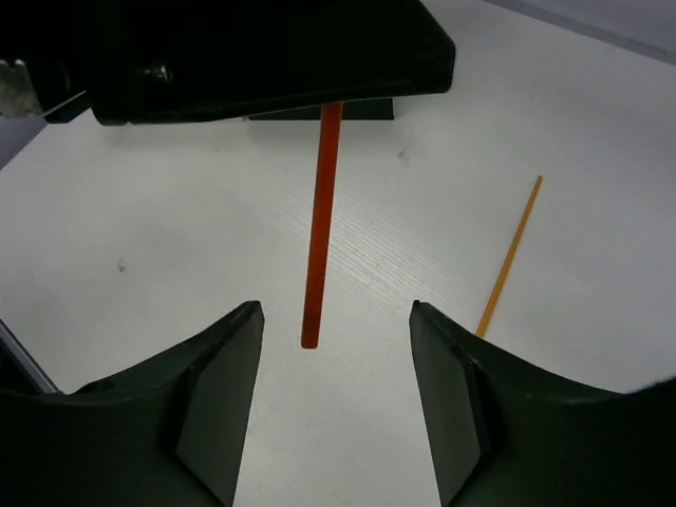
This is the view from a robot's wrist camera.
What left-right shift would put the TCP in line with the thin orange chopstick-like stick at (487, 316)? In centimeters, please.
right 14.4
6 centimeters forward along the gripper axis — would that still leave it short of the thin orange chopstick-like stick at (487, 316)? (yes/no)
yes
